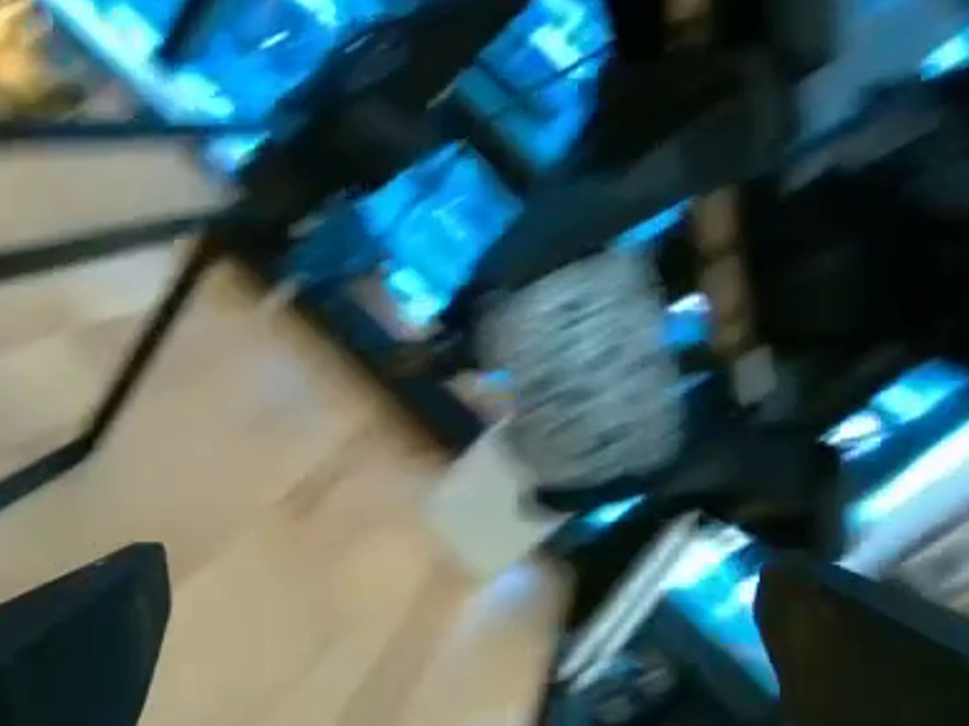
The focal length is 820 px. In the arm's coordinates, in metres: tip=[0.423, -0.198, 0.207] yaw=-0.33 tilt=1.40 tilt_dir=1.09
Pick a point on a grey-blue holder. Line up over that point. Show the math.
Grey-blue holder: at (584, 386)
Going straight down, the gripper lands: below the picture
Error right in the picture ~ 0.042 m
Error up in the picture ~ 0.090 m
Picture right, in the arm's axes = (cos(yaw), sin(yaw)) = (cos(-0.33), sin(-0.33)) = (0.946, -0.324)
Picture up, in the arm's axes = (-sin(yaw), cos(yaw)) = (0.324, 0.946)
Move = error right * picture right + error up * picture up = 0.042 * (0.946, -0.324) + 0.090 * (0.324, 0.946) = (0.069, 0.072) m
Goal = tip + move = (0.423, -0.198) + (0.069, 0.072) = (0.492, -0.126) m
Length of the move = sqrt(0.069**2 + 0.072**2) = 0.100 m
Already lined up (within 0.02 m)? 0.100 >= 0.02, so no
